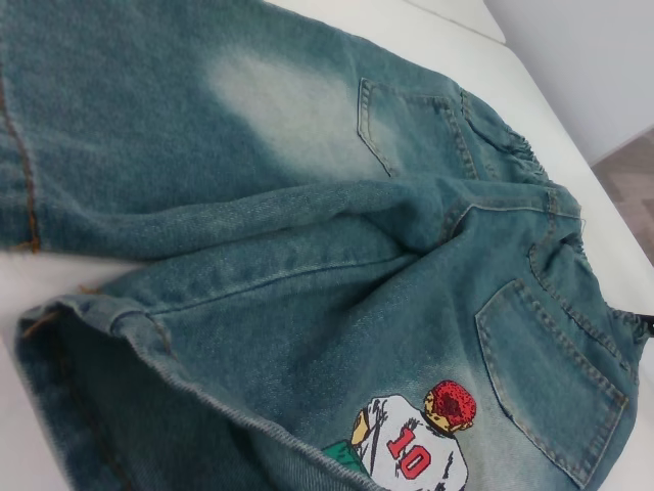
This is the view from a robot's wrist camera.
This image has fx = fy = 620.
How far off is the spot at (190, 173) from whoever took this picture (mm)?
approximately 281 mm

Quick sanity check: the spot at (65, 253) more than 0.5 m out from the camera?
no

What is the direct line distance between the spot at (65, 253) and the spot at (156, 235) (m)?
approximately 0.033 m

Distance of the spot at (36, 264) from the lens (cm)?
approximately 21.4 cm

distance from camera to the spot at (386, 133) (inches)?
approximately 17.1 in

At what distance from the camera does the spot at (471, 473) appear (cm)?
approximately 30.5 cm

